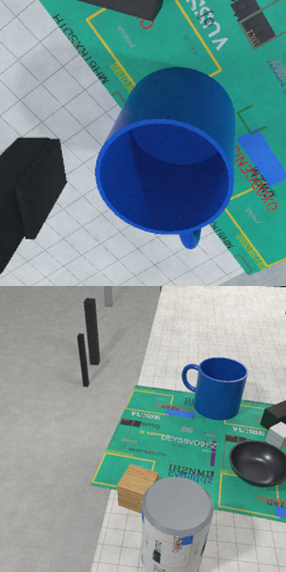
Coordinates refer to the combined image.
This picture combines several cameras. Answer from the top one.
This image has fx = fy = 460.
- What's farther from the viewpoint: the point at 194,285 or the point at 138,191?
- The point at 194,285 is further.
- what depth is the mug at 170,157 at
[centimetres]
- Looks like 37.9 cm.
- From this vantage point, how far off is the point at 246,86? [centimetres]
- 33.9 cm from the camera.
- Estimate the camera's range to the point at 238,248. [centimetres]
- Depth: 42.0 cm.
